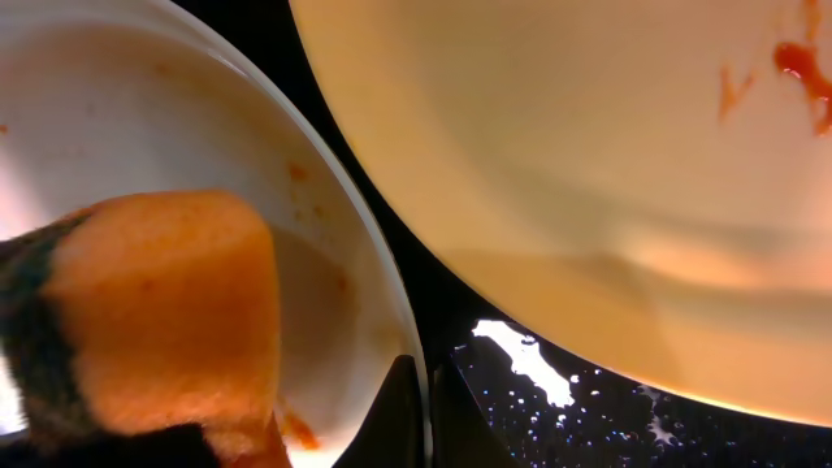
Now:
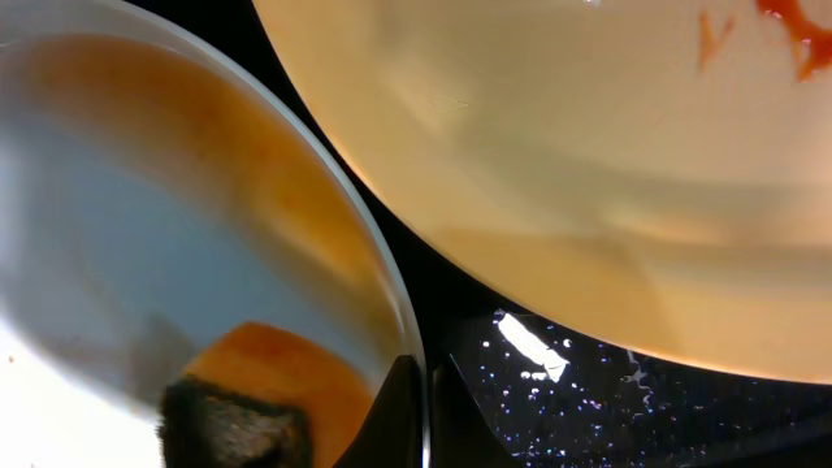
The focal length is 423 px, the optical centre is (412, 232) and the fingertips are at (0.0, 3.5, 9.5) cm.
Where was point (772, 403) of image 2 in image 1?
[807, 443]
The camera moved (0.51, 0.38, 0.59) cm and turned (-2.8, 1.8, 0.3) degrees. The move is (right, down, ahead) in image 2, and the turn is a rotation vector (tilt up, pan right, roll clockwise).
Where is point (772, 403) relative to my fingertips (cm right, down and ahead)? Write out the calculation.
In image 1: (807, 443)
Lens distortion: small
With the camera's turn undone = (807, 443) rotated by (2.8, -1.8, -0.3) degrees = (776, 410)
Disparity in y = 410 - 403 = 7 px, too small to triangulate
Depth by eye ≈ 9.4 cm
Right of the camera = (x - centre x) * depth / focal length = (772 - 412) * 9.4 / 423 = 8.0 cm
Down from the camera = (y - centre y) * depth / focal length = (403 - 232) * 9.4 / 423 = 3.8 cm
From the fingertips = (right, down, depth) - fingertips = (8.0, 3.8, 9.4) - (0.0, 3.5, 9.5) = (8.0, 0.3, -0.1) cm
Is that point where the fingertips would close? no
